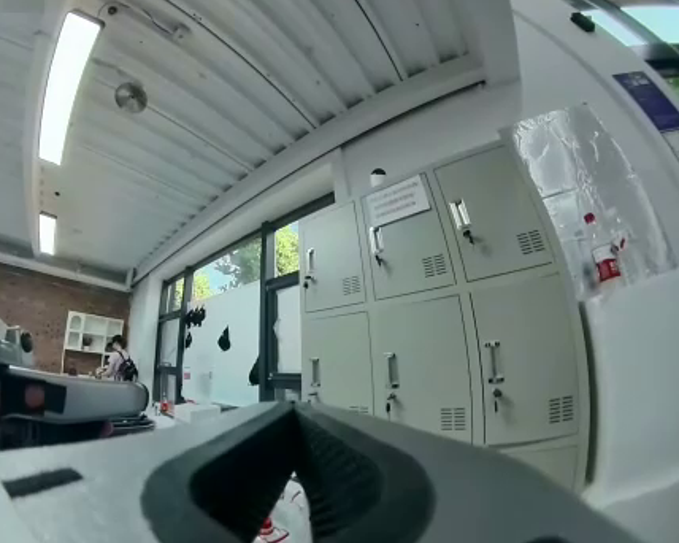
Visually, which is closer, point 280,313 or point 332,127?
point 332,127

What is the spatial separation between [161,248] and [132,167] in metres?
1.66

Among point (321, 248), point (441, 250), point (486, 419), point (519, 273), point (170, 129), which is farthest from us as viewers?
point (170, 129)

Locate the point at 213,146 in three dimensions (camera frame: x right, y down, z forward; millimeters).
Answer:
(-1008, -1063, 1711)

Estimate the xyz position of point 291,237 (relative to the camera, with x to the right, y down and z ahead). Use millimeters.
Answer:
(-459, -332, 2260)

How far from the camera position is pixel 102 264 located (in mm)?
2979

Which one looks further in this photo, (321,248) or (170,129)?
(170,129)

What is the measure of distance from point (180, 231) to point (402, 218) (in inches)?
116.27

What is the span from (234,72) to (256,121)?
1.401 ft

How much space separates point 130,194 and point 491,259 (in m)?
2.98

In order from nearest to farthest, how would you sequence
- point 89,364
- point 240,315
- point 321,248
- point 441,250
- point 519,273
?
point 519,273 → point 441,250 → point 321,248 → point 240,315 → point 89,364

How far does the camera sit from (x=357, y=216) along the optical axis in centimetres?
94.6

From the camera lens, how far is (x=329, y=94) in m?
1.51

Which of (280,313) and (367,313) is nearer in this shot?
(367,313)

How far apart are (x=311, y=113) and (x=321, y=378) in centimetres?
179.0

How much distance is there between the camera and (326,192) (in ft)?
6.78

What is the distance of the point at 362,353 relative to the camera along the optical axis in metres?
0.78

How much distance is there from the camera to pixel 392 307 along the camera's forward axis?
0.78m

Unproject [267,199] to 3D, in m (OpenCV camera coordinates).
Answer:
(-0.628, -0.653, 2.033)

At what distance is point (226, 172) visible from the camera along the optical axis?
201.3cm

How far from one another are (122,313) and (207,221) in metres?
2.94

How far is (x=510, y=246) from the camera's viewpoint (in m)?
0.65

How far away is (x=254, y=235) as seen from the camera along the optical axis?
246.9 centimetres
